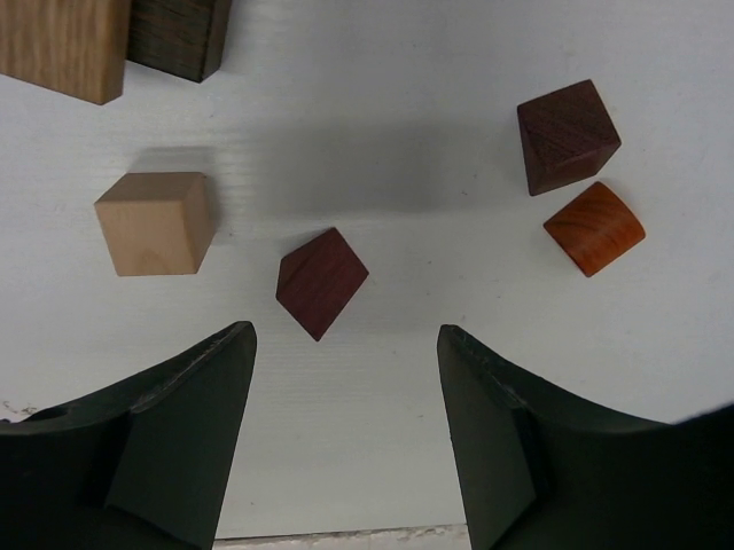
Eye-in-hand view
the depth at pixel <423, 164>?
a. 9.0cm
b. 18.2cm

b

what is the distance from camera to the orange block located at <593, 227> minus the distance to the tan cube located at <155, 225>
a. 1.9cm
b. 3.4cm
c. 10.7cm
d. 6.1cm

b

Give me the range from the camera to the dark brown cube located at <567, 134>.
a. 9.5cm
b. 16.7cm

b

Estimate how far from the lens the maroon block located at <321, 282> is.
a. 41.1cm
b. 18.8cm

b

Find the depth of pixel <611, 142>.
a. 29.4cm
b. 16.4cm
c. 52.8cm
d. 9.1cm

b

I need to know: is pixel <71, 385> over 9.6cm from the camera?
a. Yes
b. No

a

